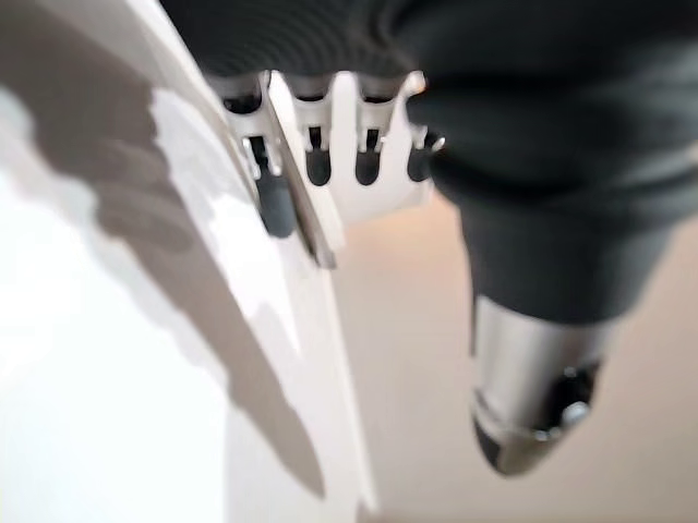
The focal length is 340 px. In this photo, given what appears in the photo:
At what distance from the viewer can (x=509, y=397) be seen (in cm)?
7.6

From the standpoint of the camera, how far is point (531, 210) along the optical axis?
0.054 m

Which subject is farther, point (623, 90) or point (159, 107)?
point (159, 107)

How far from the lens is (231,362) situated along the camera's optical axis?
111 mm

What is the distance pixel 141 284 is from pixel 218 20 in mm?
57

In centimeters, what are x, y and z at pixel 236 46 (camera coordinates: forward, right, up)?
(7.0, -2.4, 4.8)

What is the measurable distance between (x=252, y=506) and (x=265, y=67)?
11.6 centimetres

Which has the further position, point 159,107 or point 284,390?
point 284,390

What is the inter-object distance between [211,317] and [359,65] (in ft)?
0.262

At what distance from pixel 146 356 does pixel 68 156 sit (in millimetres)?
43

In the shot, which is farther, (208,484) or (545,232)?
(208,484)

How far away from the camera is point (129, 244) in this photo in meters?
0.078

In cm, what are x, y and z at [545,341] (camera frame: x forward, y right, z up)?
(6.6, 3.6, -1.2)

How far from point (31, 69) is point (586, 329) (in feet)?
0.375

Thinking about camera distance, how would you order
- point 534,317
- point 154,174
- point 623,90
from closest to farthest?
point 623,90
point 534,317
point 154,174

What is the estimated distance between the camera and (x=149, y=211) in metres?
0.089

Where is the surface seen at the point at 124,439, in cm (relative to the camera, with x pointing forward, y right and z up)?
(6.2, -4.2, -2.9)

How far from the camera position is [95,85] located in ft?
0.267

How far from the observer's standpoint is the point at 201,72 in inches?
3.24

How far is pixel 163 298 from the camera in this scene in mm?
85

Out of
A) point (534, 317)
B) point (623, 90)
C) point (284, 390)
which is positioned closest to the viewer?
point (623, 90)

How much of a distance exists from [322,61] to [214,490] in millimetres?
101

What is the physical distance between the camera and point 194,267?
0.104 meters
